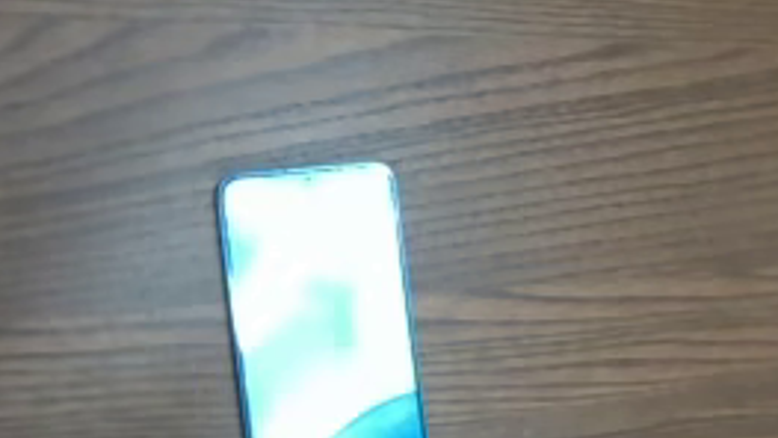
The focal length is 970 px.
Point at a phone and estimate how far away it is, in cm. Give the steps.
Position in the image: (309, 217)
Opposite edges: (238, 367), (414, 345)
Apparent size = √((414 - 238)² + (367 - 345)²) = 177 px
True size ≈ 7.4 cm
Distance = focal length × true size / apparent size = 970 × 7.4 / 177 = 40.6 cm
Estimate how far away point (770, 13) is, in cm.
53.1
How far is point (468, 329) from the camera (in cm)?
44.2
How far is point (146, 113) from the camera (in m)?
0.40
